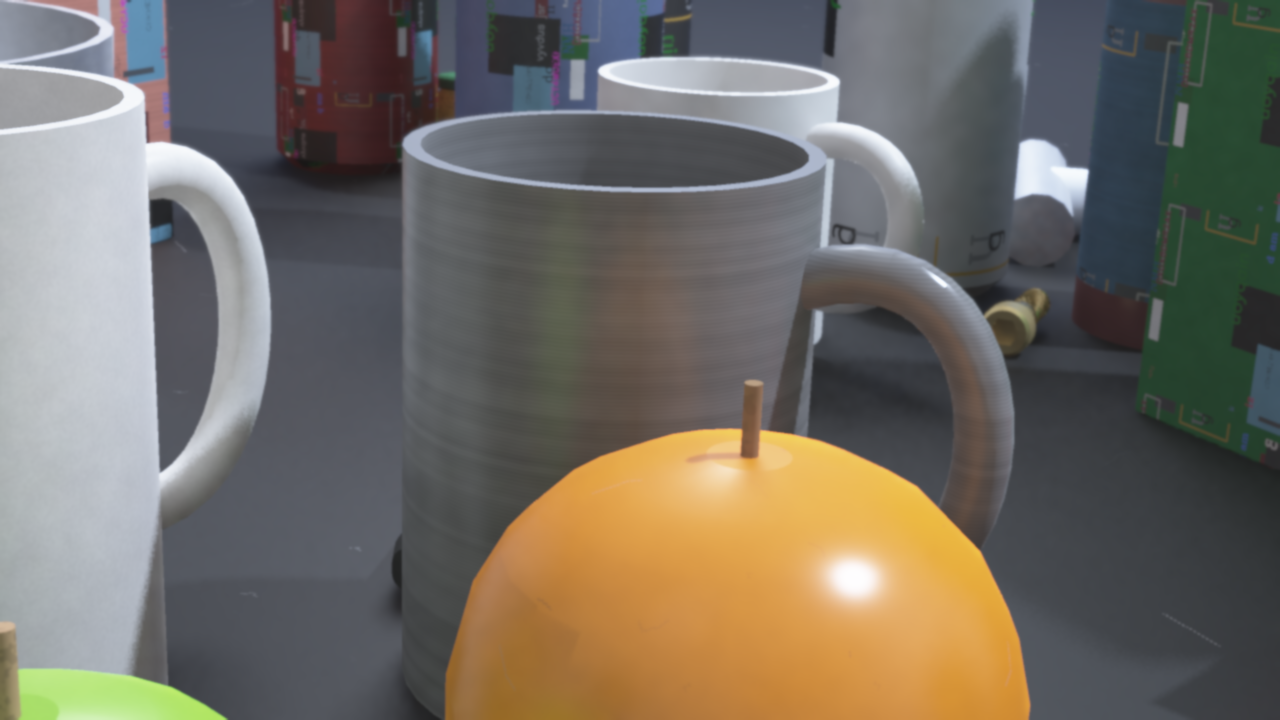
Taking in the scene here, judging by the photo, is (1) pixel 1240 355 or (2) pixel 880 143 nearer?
(1) pixel 1240 355

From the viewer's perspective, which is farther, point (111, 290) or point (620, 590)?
point (111, 290)

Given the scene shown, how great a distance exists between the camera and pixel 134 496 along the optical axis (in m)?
0.301

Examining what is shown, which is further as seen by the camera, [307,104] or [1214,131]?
[307,104]

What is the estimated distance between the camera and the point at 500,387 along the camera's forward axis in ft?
0.979

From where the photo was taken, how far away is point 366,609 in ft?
1.201

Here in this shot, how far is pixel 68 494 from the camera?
0.286 m

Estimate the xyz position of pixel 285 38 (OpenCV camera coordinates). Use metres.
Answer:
(-0.145, -0.132, 0.752)

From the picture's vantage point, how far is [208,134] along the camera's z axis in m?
0.836

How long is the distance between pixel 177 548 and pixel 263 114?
0.531m

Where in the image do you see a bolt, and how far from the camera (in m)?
[1017,320], 0.545 m

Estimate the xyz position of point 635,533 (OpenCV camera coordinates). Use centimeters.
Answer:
(-0.1, 2.2, 23.1)

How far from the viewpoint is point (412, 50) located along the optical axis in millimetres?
754

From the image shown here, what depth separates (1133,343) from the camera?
0.564 m

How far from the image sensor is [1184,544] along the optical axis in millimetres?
415

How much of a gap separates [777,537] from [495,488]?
0.086 m

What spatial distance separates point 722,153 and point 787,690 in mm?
151
